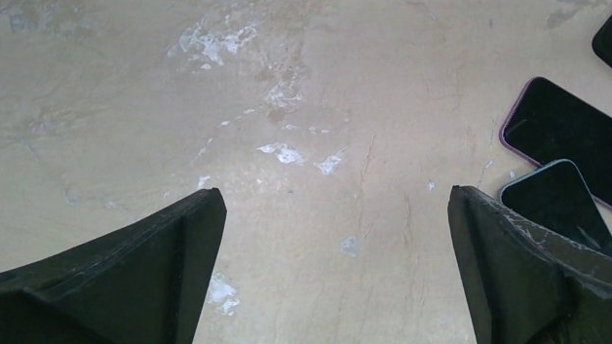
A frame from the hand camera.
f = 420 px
Query: How much does the wrist need to advance for the fingertips to be even with the pink-edged phone near (588, 148)? Tell me briefly.
Result: Still 14.4 cm.
Query: To get my fingers lined up with the blue-edged phone near (557, 204), which way and how far do I move sideways? Tell me briefly.
Result: 17.2 cm to the right or so.
Query: What is the projected distance from the fingertips to the blue-edged phone near (557, 204) along the approach direction? Tell me briefly.
Result: Roughly 10.3 cm.
Query: State whether the pink-edged phone near (588, 148) appears left or right of the gripper. Tell me briefly.
Result: From what I can see, right.
